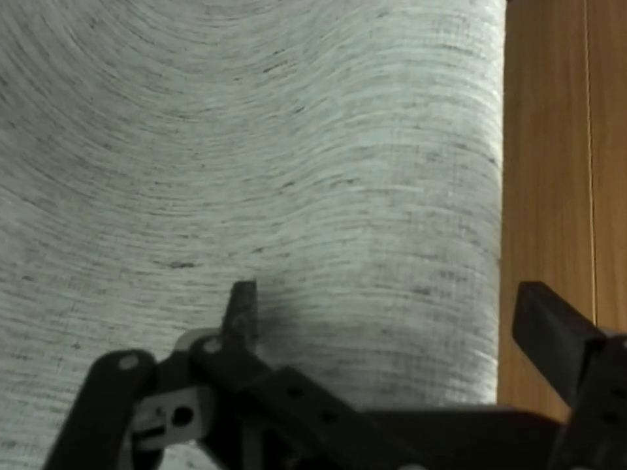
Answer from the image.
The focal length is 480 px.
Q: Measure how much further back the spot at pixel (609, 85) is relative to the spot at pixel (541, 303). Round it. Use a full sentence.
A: The additional distance from the camera to the spot at pixel (609, 85), beyond the spot at pixel (541, 303), is 108 cm.
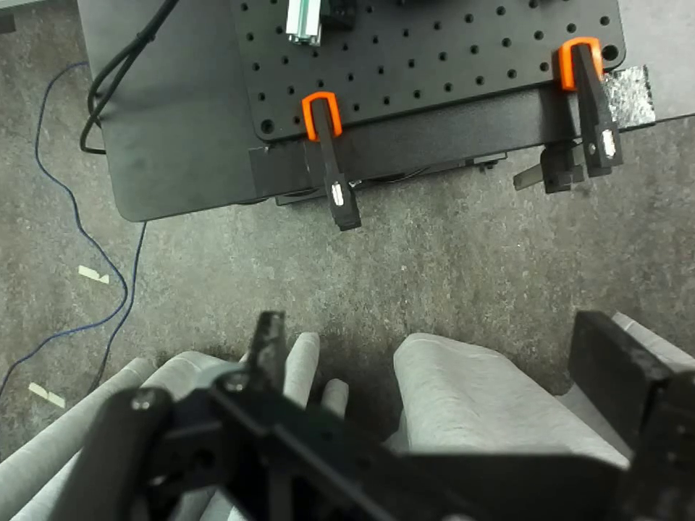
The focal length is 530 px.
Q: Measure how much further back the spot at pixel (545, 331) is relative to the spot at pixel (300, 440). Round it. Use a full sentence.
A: The additional distance from the camera to the spot at pixel (545, 331), beyond the spot at pixel (300, 440), is 140 cm.
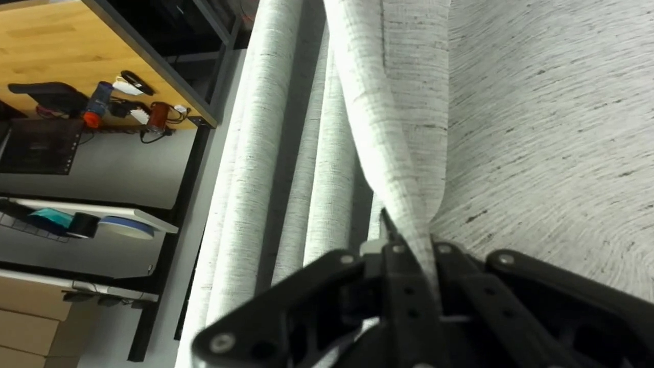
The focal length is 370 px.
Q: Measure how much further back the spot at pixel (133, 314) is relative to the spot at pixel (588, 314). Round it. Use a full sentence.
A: The additional distance from the camera to the spot at pixel (133, 314), beyond the spot at pixel (588, 314), is 141 cm.
